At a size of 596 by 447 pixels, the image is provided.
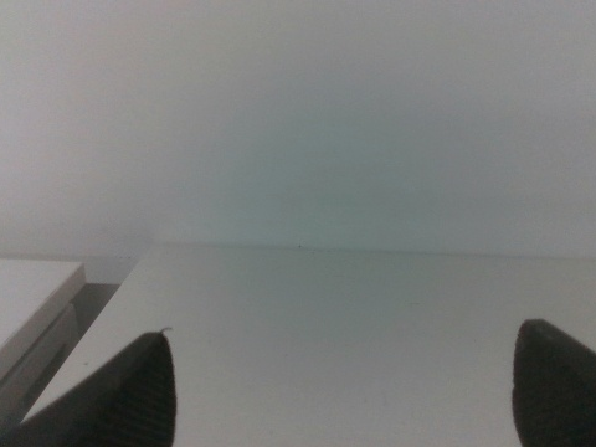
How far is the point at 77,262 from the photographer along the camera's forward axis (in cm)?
69.1

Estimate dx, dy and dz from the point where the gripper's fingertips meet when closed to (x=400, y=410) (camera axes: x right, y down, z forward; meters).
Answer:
(0.064, 0.107, 0.287)

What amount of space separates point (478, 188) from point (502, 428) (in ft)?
0.964

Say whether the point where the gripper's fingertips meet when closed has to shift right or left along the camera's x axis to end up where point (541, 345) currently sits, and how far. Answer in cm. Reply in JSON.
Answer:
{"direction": "right", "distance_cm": 3.4}

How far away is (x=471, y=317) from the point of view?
1.705 ft

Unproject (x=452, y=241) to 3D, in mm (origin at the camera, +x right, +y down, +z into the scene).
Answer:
(178, 21, 637)

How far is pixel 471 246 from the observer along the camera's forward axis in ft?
2.092

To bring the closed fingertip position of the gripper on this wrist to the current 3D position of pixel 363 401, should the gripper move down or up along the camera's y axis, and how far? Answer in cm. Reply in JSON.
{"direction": "down", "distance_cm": 10.3}

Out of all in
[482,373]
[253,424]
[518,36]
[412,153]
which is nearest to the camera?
[253,424]

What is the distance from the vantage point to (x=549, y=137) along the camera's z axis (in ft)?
1.902

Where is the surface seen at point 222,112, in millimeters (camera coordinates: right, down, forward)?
(-79, -118, 601)

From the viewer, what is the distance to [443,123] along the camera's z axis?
0.584 metres

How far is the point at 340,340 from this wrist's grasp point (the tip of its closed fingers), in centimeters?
37.6

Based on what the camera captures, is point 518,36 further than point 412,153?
No

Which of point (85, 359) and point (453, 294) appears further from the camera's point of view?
point (453, 294)

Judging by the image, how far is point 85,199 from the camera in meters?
0.656

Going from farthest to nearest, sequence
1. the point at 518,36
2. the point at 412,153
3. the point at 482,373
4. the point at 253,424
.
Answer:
1. the point at 412,153
2. the point at 518,36
3. the point at 482,373
4. the point at 253,424

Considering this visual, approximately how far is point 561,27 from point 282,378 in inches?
16.66

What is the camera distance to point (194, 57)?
1.907 ft

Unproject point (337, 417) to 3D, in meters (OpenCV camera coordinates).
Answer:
(0.028, 0.138, 0.399)

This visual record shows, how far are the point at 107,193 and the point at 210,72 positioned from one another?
185 mm

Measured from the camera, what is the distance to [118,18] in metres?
0.573

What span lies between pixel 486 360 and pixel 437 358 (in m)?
0.040

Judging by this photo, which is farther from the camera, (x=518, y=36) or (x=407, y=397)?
(x=518, y=36)

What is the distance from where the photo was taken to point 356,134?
597 millimetres

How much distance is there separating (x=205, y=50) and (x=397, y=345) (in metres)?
0.347

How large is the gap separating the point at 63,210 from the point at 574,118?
22.41 inches
